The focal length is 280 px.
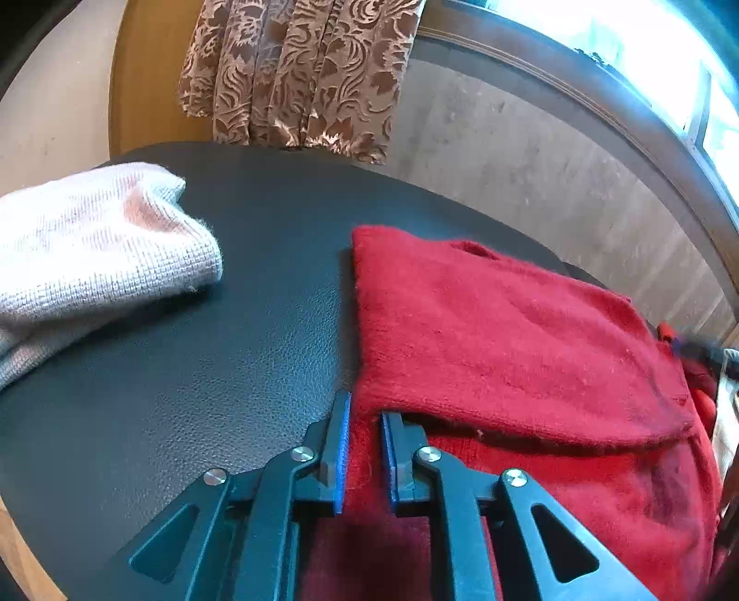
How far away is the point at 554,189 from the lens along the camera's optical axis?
0.440 meters

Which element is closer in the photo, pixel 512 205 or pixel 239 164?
pixel 239 164

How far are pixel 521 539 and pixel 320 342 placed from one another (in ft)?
0.398

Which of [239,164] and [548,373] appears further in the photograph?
[239,164]

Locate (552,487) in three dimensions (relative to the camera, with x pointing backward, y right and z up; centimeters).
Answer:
(-9.7, 8.9, -8.0)

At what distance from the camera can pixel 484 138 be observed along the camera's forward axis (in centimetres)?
42.0

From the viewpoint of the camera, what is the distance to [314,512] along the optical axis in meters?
0.064

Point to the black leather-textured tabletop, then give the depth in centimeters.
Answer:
[231, 361], 12.0 centimeters

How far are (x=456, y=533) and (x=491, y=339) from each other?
0.116 m

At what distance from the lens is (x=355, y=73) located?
31.7 centimetres

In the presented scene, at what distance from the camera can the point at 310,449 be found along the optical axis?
7.8 centimetres

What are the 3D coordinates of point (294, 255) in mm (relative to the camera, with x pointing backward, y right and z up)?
(-188, -48, 43)

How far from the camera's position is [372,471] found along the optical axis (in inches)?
3.76

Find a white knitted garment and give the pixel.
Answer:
[93,250]

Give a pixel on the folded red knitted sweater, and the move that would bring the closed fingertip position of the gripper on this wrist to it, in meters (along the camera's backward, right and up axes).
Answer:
(508, 333), offset (-0.023, 0.085, 0.026)

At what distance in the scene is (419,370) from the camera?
0.380 feet

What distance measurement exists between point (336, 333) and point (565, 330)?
170mm

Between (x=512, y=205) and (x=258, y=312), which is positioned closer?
(x=258, y=312)

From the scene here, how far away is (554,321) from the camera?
18.2cm

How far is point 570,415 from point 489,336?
0.065 meters
